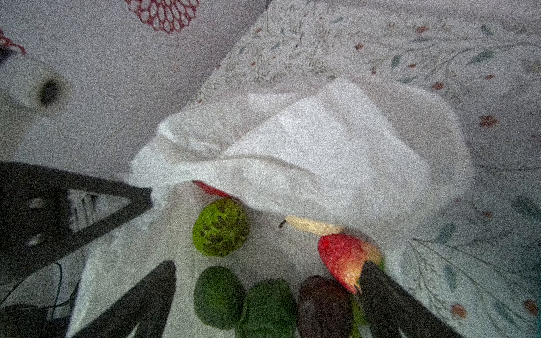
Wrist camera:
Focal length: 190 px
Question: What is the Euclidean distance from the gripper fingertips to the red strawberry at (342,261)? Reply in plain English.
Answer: Around 13.5 centimetres to the red strawberry at (342,261).

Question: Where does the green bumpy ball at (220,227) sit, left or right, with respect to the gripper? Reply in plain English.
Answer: Pretty sure it's left.

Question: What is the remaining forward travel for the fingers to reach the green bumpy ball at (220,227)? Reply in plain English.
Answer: Estimated 12.1 centimetres.

